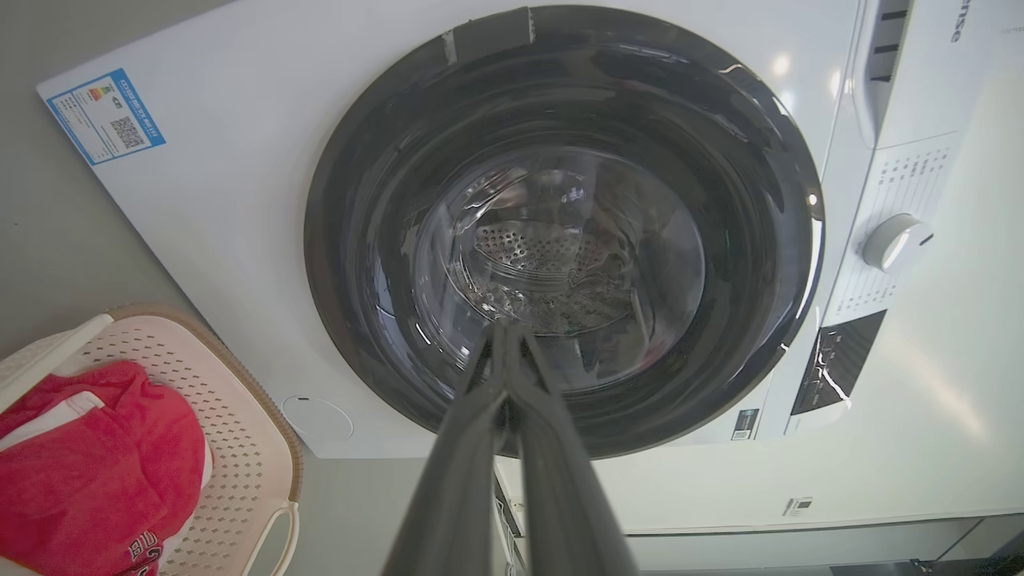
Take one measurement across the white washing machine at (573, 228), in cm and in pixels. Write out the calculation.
Physical size ≈ 79.1 cm
Endpoints: (137, 228), (929, 228)
Size in the image = 929 − 137 = 792 px
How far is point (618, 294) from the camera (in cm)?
41.8
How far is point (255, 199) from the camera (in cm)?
36.3
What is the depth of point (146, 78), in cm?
31.2
